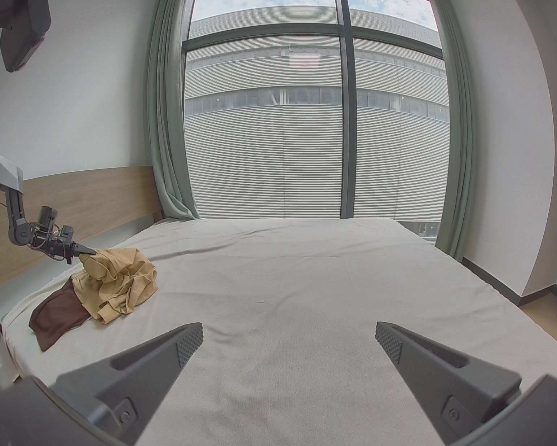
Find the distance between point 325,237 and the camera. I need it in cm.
~101.7 cm
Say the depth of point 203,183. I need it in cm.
~154.1 cm
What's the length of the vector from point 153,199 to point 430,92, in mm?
~2595 mm
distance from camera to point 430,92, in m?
~1.135 m
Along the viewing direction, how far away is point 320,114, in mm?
~1388 mm
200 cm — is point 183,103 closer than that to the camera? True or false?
True
